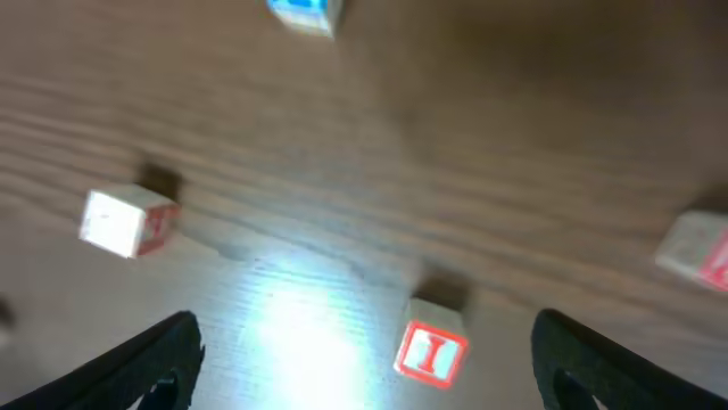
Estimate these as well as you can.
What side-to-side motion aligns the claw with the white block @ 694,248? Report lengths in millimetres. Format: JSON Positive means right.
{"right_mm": 157}
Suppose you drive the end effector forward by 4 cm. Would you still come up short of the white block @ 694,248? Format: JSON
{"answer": true}
